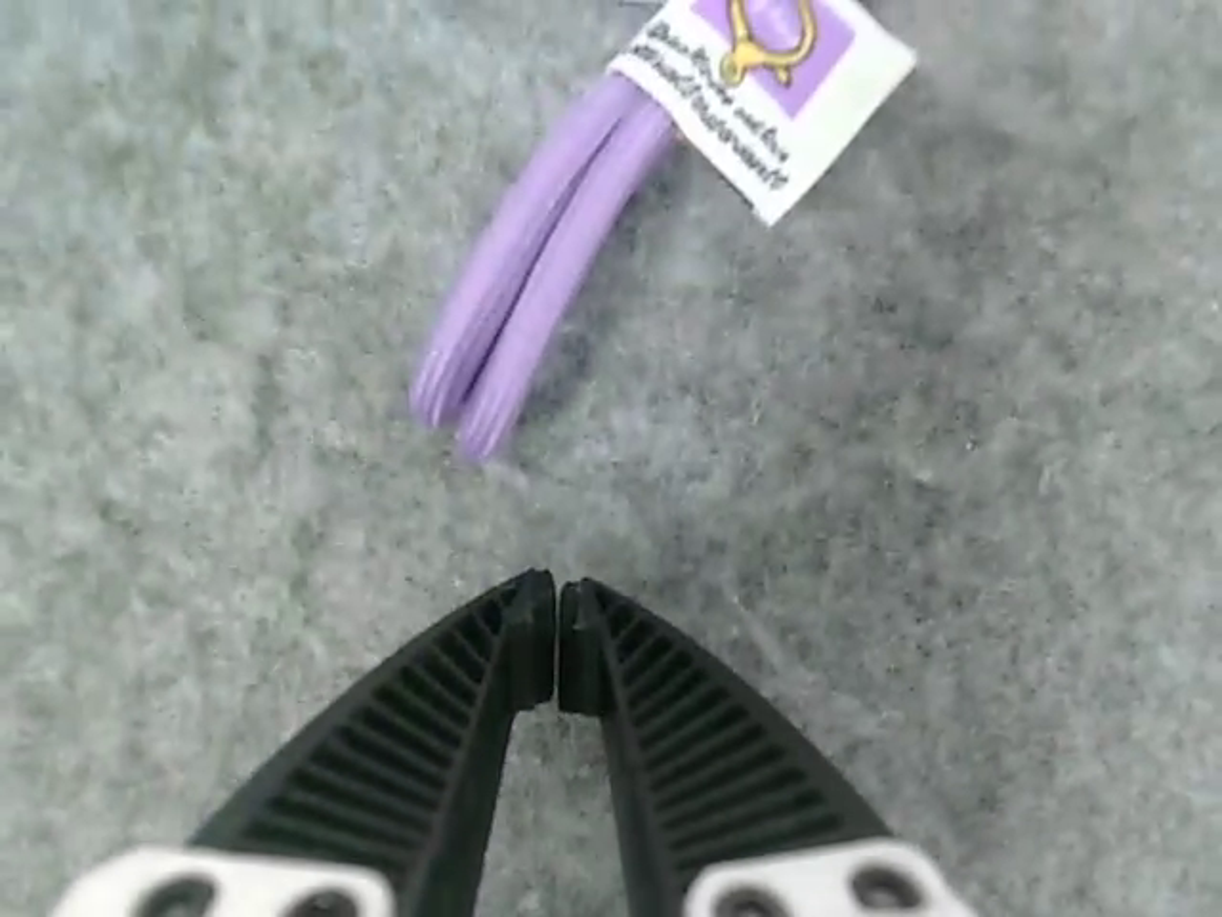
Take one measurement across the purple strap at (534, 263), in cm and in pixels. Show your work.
Real size: about 6.6 cm
Opposite edges: (445, 423), (633, 87)
Size in the image = sqrt((633 - 445)^2 + (423 - 87)^2) = 385 px
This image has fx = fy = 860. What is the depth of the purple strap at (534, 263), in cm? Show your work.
Distance from the camera = focal length * real size / size in the image = 860 * 6.6 / 385 = 14.7 cm
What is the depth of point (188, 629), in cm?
13.4
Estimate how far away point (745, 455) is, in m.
0.145
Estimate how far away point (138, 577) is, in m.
0.134
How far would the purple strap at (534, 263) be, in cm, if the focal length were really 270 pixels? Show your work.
Distance from the camera = focal length * real size / size in the image = 270 * 6.6 / 385 = 4.6 cm
